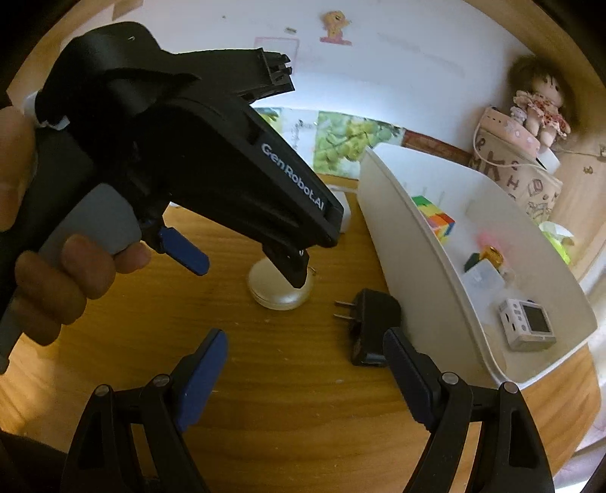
Prompt: Report the depth value at the bin at (383, 212). (in m) Roughly is fine. Reply in plain English.
Response: It's about 0.22m away.

Prompt: So is the round case at (278, 296) further from the camera than 0.4m, would you say?
Response: No.

Prompt: is the camera less than 0.08m away from the surface at (205, 325)
Response: No.

